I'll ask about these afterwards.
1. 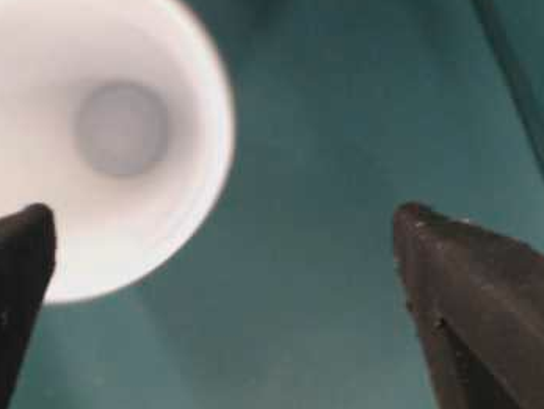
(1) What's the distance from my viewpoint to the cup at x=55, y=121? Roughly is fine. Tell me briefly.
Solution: Close to 28 cm.
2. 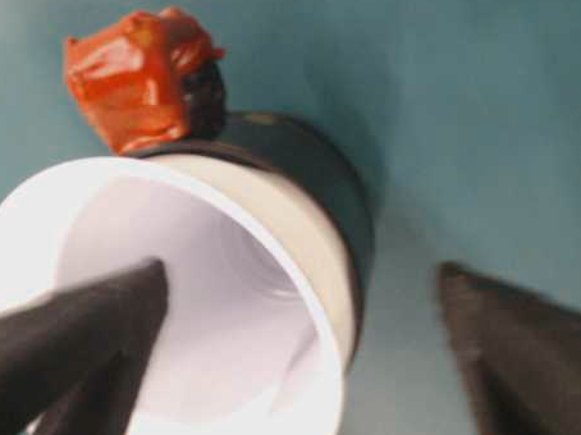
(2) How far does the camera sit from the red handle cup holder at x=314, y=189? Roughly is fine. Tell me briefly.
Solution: 18 cm from the camera.
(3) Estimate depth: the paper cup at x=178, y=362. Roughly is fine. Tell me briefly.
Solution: Close to 20 cm.
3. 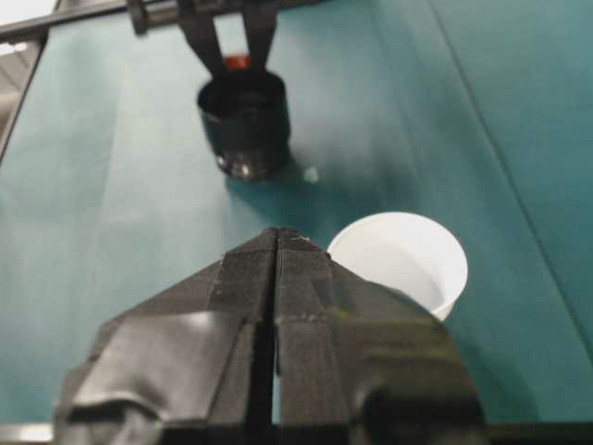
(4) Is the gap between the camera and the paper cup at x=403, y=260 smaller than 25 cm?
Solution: no
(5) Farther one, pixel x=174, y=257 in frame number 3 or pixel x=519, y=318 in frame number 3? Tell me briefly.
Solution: My answer is pixel x=174, y=257 in frame number 3.
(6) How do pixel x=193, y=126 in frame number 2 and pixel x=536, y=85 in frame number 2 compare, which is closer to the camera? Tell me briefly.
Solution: Pixel x=193, y=126 in frame number 2 is closest.
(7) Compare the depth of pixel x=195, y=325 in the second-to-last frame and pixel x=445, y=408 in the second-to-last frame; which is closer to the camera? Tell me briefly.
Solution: pixel x=195, y=325 in the second-to-last frame
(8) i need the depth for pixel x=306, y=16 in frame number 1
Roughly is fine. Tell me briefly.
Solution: Its depth is about 29 cm.
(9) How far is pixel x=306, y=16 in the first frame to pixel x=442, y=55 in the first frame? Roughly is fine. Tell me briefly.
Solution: Best guess: 4 cm.
